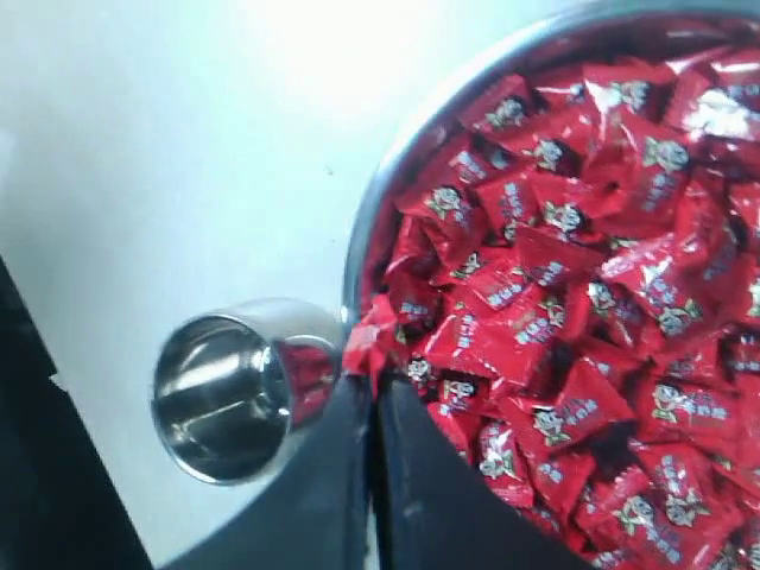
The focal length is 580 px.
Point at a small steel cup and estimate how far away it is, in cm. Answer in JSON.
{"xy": [246, 373], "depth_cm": 29.1}
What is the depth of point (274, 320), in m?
0.25
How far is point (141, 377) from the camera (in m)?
0.34
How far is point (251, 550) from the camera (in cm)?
6.1
